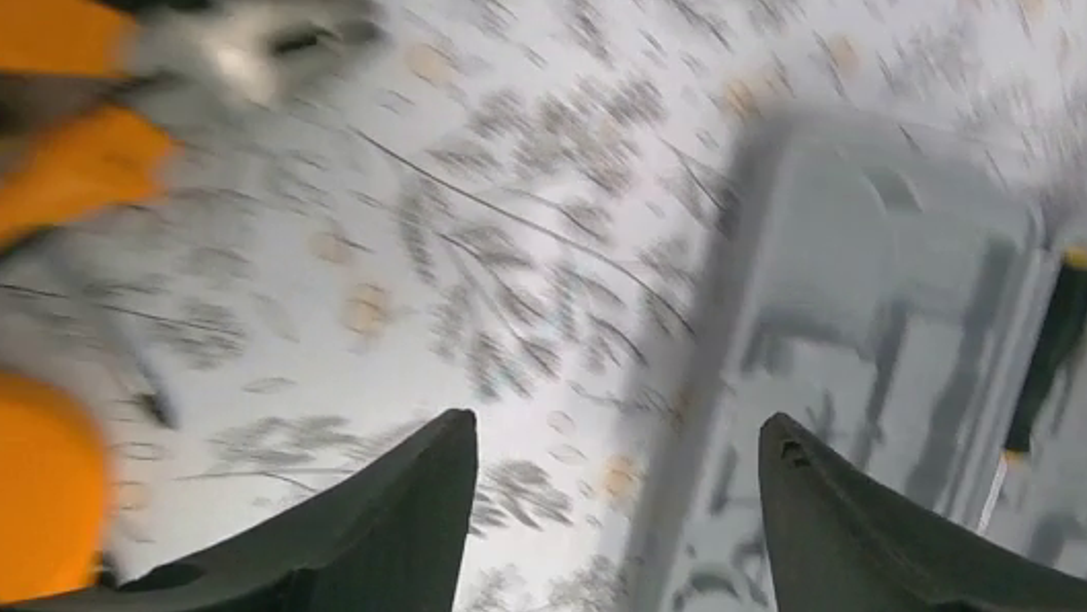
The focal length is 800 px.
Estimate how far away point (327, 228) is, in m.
0.207
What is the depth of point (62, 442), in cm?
17.5
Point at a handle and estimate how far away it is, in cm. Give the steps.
Pixel: (91, 165)
Edges: (47, 133), (78, 218)
Apparent size = sqrt((78 - 47)^2 + (218 - 133)^2) = 90 px
Actual size: about 1.7 cm
Depth = focal length * actual size / apparent size = 800 * 1.7 / 90 = 15.1 cm
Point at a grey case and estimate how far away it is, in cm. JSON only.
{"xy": [882, 280], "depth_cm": 29.0}
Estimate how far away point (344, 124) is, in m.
0.203
